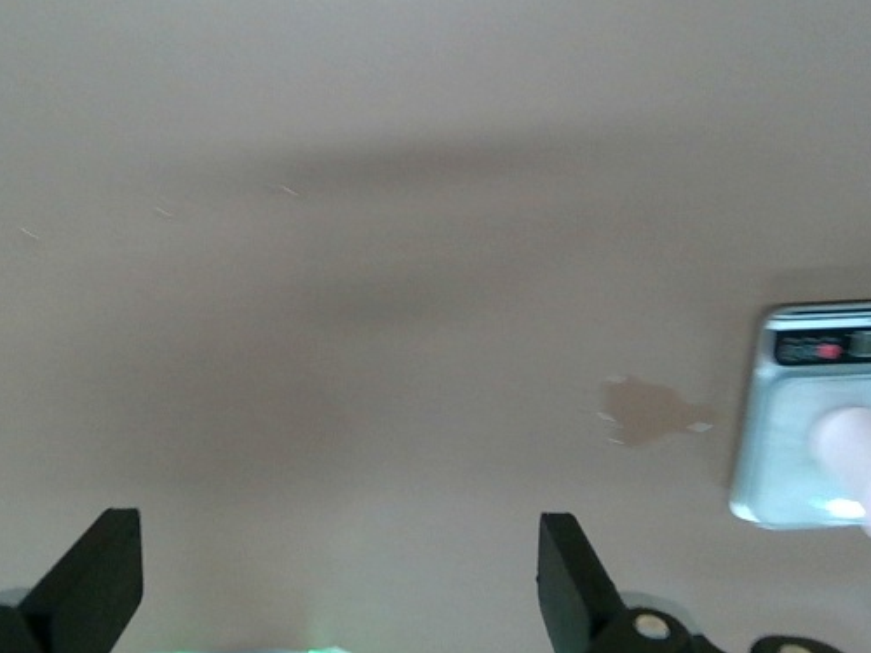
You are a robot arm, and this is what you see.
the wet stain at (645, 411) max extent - 9.8 cm
